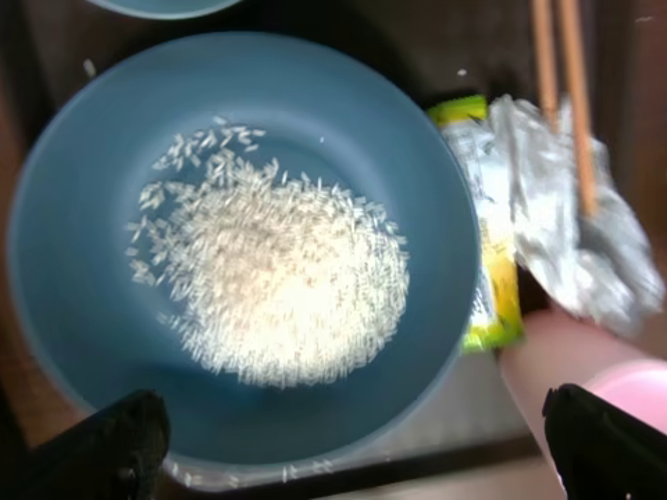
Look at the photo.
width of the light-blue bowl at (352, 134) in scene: 19.8 centimeters
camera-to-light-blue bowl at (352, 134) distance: 22.4 centimeters
